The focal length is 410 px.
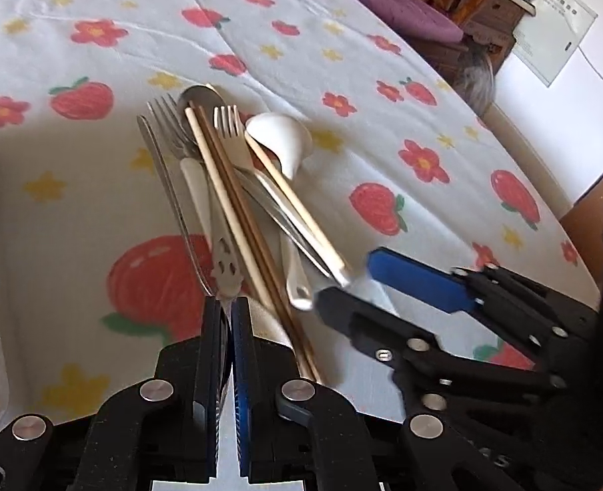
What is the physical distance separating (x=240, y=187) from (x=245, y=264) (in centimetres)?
5.5

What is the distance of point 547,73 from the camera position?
57.50 inches

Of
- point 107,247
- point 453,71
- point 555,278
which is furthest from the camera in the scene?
point 453,71

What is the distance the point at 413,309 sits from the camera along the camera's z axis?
0.271 meters

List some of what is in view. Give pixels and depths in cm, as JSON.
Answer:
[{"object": "purple cushion", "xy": [385, 1], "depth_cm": 93.9}, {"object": "metal spoon", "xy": [203, 96], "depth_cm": 27.5}, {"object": "white ceramic spoon", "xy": [281, 143], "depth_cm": 27.9}, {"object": "metal table knife", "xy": [172, 195], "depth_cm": 24.4}]

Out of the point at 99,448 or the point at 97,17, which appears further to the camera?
the point at 97,17

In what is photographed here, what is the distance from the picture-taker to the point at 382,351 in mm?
150

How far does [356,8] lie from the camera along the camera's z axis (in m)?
0.579

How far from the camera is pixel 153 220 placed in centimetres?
22.9

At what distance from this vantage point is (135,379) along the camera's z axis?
0.178 metres

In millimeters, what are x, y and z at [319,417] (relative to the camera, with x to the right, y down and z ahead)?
(4, 33, 75)

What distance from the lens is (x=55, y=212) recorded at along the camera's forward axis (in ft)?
0.670

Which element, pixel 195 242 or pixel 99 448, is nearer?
pixel 99 448

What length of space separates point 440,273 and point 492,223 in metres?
0.215

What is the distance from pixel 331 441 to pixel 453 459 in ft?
0.077

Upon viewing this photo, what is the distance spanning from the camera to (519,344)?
0.562ft

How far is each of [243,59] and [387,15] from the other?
0.748 metres

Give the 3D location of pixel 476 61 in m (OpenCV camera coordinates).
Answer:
(0.798, -0.765, 1.550)
